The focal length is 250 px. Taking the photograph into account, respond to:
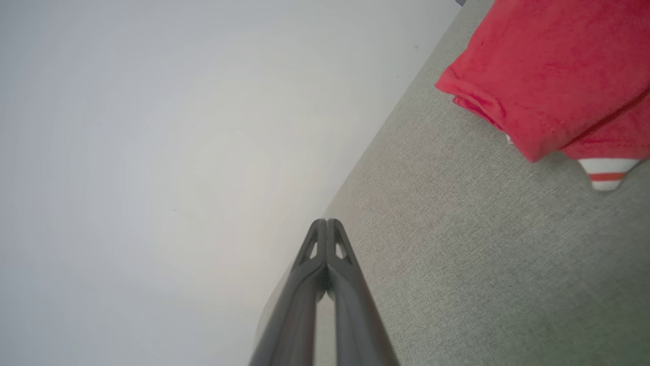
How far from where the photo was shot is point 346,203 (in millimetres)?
391

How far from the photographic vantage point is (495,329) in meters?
0.140

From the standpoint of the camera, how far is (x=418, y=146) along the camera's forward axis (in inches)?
10.41

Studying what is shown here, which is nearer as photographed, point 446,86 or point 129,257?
point 446,86

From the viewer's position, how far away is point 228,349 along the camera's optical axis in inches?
33.31

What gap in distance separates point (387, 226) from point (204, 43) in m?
0.463

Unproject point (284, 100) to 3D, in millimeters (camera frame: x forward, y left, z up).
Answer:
(531, 83, 174)

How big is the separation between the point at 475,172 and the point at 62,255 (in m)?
0.916

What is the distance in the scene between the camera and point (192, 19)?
0.438 m

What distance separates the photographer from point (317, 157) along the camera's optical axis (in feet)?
1.920

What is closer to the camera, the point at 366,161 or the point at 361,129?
the point at 366,161

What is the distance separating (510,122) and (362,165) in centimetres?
27.5

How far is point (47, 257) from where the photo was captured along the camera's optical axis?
60.3cm

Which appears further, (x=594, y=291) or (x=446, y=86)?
(x=446, y=86)

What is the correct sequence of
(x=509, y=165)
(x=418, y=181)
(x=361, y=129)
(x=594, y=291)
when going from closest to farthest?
(x=594, y=291) < (x=509, y=165) < (x=418, y=181) < (x=361, y=129)

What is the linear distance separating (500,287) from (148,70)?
1.992 ft

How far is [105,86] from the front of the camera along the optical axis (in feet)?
1.534

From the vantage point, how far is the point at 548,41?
120mm

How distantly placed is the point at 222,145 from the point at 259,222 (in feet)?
0.703

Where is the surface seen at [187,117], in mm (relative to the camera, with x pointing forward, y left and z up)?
(517, 283, 136)

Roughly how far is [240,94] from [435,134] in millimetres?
411

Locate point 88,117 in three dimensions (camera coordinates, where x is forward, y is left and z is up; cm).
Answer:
(48.7, 47.4, 13.1)

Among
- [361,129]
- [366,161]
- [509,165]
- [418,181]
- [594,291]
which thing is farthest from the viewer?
[361,129]
